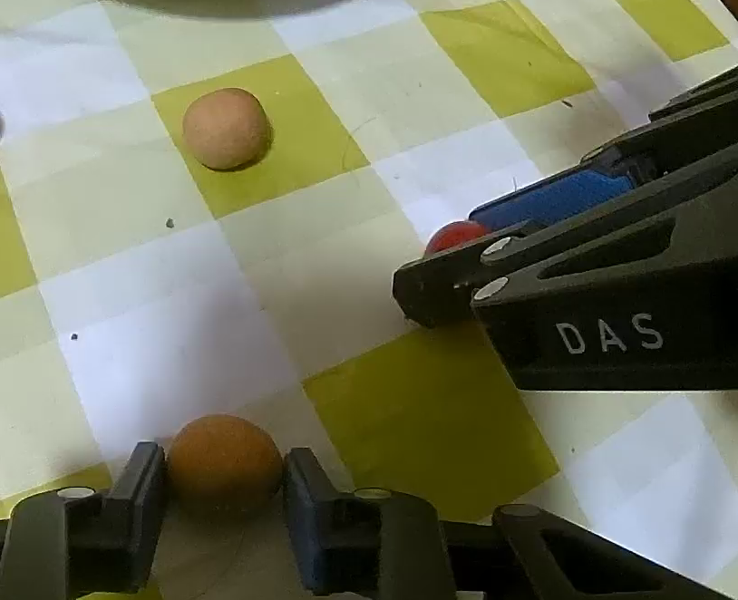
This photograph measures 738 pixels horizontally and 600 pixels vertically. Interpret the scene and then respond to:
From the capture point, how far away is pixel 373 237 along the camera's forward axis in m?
0.211

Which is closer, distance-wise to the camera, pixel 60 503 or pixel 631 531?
pixel 60 503

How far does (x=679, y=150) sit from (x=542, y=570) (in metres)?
0.115

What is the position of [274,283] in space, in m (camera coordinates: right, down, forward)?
(-0.027, -0.005, 0.196)

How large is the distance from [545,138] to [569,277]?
0.156 meters

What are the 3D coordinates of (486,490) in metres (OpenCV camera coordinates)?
(0.034, 0.052, 0.180)

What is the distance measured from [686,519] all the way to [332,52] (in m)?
0.203

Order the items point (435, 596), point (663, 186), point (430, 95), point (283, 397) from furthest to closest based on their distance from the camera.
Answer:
1. point (430, 95)
2. point (283, 397)
3. point (663, 186)
4. point (435, 596)

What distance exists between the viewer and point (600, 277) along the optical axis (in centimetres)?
9.6

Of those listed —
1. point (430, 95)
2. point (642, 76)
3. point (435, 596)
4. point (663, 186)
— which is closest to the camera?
point (435, 596)

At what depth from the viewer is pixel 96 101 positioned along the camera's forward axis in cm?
21.3

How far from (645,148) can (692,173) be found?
0.195ft

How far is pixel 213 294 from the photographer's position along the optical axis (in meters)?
0.190

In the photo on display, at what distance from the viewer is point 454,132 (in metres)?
0.236

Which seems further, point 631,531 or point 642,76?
point 642,76

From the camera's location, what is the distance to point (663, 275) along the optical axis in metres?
0.084

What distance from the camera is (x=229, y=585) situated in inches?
6.04

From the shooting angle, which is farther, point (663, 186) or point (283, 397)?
point (283, 397)

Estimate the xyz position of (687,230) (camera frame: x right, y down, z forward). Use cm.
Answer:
(4.5, -0.9, 8.7)

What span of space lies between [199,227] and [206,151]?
0.93 inches

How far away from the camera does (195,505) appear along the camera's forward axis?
0.468 ft

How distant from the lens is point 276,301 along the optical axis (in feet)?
0.635

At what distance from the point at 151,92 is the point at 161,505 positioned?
0.487 ft
